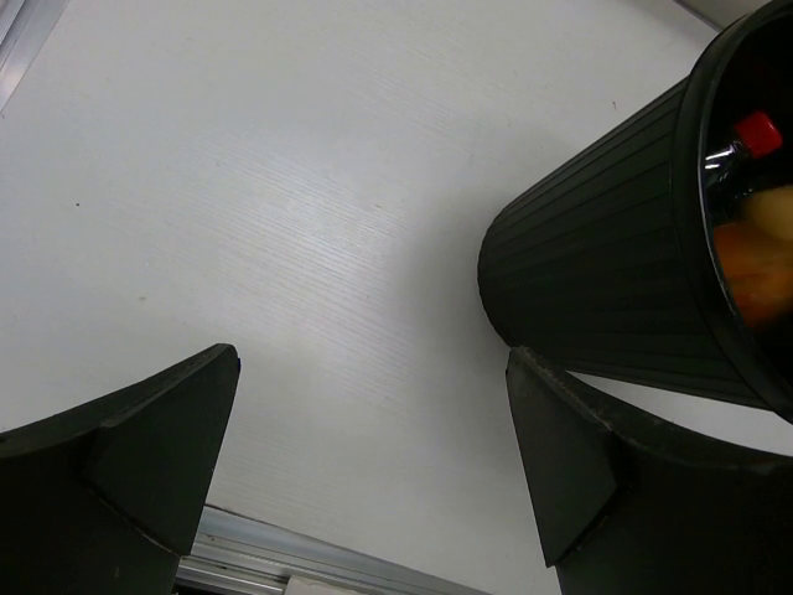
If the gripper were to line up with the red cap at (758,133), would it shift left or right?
right
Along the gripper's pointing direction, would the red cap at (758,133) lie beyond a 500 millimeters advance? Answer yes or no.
no
